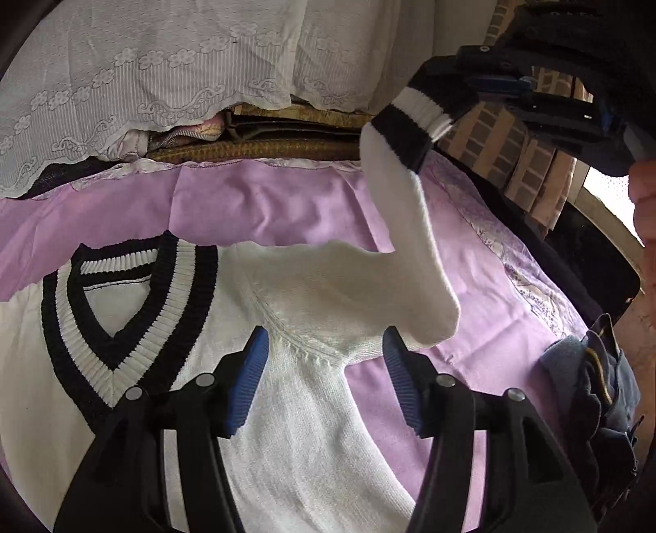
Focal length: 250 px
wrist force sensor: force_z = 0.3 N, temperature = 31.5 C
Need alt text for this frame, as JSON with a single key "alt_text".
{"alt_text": "Gripper jaws over a white V-neck sweater with black trim, spread on a purple sheet, with one sleeve lifted by its cuff."}
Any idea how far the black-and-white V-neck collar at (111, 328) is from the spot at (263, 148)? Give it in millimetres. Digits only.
457
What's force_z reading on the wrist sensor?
The wrist sensor's force_z reads 0.3 N.
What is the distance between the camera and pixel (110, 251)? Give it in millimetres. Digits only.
211
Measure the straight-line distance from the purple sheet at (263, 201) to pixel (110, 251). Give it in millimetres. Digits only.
203
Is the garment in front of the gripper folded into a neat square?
No
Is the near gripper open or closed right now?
Open
